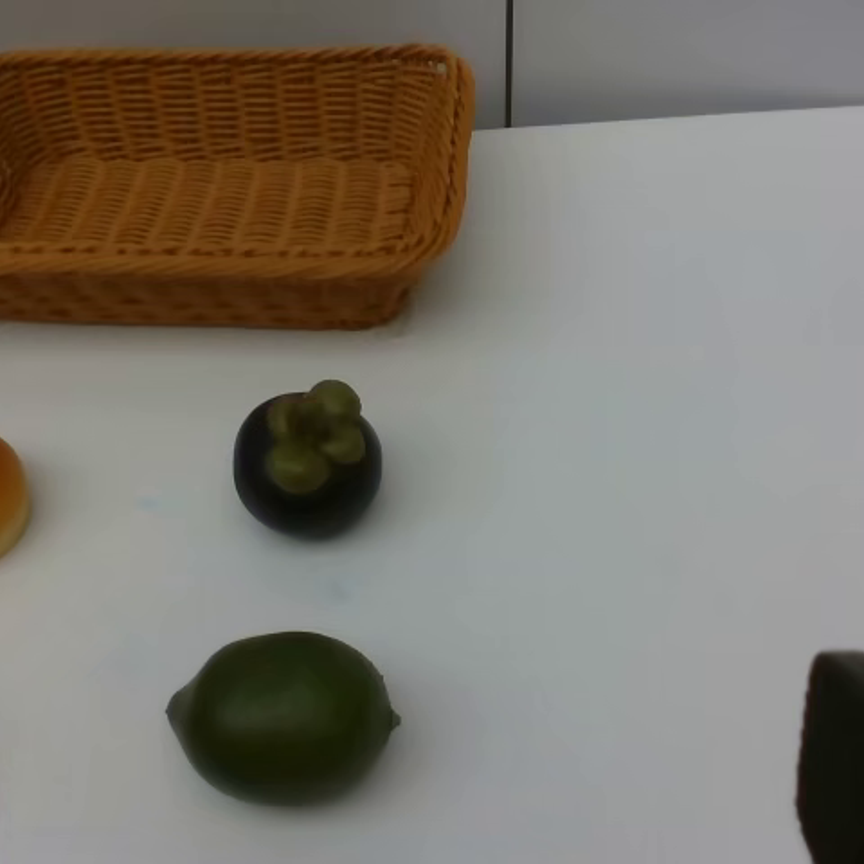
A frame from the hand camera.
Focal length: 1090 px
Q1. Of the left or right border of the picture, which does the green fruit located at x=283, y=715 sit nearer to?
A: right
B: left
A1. B

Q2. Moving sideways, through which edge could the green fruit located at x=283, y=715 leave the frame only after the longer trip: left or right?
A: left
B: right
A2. B

